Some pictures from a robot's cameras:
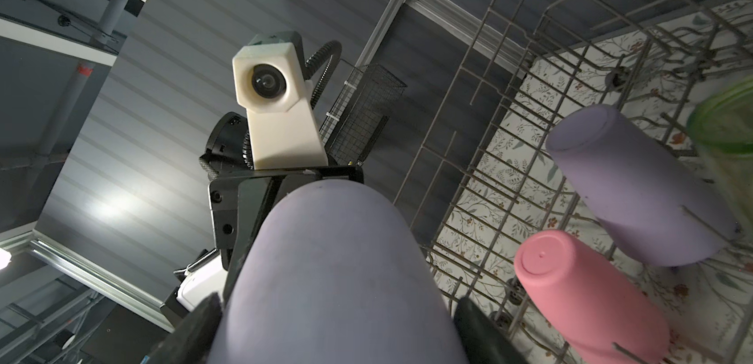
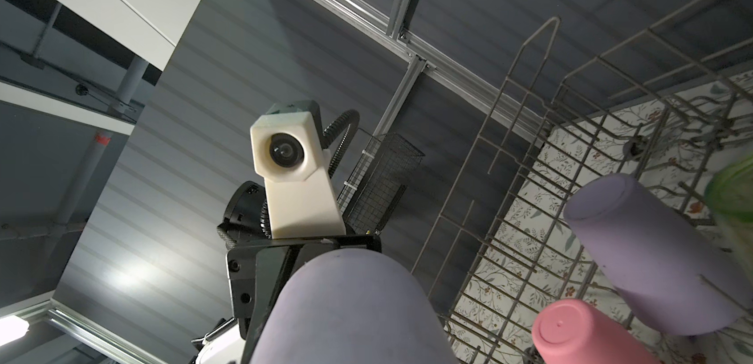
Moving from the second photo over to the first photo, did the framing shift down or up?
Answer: down
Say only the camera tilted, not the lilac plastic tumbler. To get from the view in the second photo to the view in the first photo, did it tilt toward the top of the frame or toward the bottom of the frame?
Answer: toward the bottom of the frame
